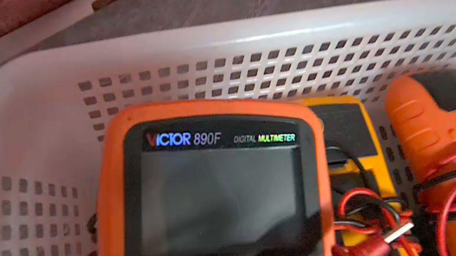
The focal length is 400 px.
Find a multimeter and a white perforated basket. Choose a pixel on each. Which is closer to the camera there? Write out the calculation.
Multimeter: pixel (215, 192), depth ≈ 13.5 cm
White perforated basket: pixel (42, 109), depth ≈ 20.1 cm
Compare the depths: 13.5 < 20.1
Answer: multimeter
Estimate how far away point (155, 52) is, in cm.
20.3
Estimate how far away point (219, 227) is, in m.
0.132
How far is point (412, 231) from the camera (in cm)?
23.2
